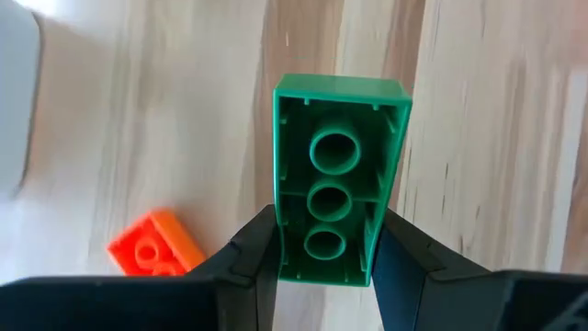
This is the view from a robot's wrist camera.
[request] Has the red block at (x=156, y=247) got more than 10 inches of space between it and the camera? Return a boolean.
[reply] false
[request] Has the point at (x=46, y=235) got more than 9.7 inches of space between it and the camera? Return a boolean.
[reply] false
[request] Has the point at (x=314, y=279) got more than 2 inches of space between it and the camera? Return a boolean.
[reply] true
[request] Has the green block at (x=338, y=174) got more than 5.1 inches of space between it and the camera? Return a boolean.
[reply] false
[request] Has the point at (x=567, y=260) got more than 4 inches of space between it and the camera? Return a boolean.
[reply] true
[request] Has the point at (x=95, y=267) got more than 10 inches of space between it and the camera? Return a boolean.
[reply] false
